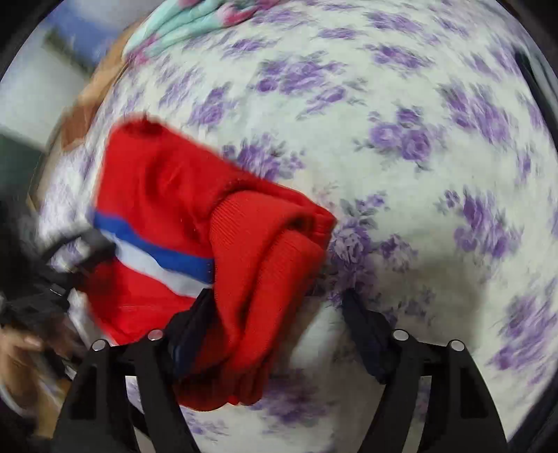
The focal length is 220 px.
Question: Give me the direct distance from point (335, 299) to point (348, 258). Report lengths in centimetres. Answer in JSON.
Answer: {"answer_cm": 2.3}

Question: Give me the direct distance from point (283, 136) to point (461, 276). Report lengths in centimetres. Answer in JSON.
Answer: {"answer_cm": 14.4}

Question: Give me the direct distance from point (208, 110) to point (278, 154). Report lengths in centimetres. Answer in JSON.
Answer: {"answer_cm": 9.6}

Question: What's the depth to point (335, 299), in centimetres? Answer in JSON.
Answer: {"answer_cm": 10.9}

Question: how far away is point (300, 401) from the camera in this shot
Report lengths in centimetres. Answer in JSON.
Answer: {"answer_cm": 10.1}

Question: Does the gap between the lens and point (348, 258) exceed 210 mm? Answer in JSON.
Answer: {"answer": false}

